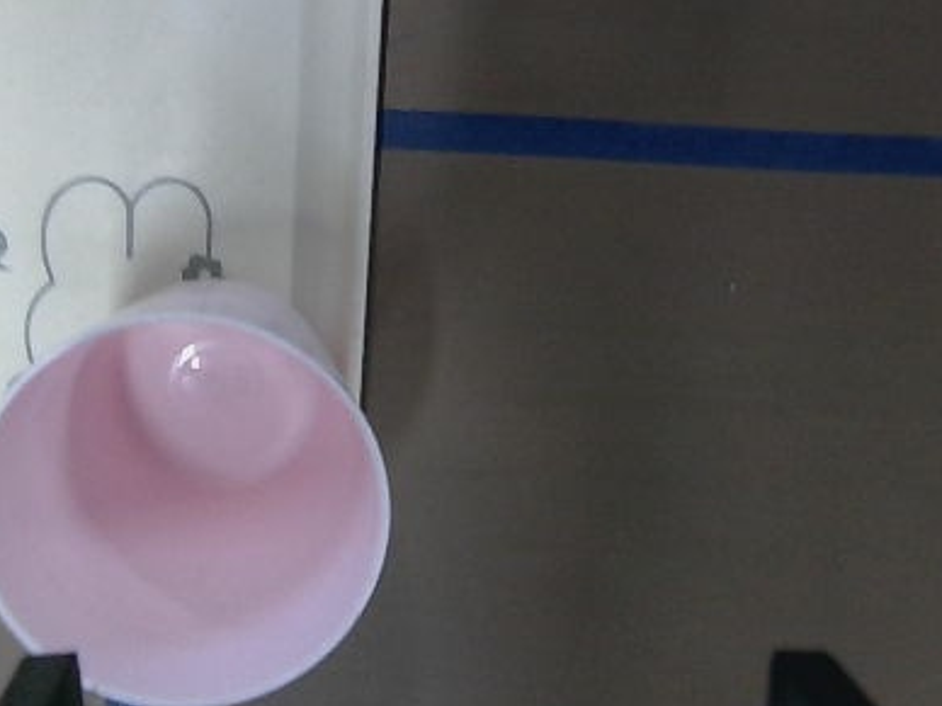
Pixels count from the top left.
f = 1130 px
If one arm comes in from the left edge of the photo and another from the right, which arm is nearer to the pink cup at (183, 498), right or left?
Left.
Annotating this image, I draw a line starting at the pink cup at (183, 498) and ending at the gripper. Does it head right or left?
Right.
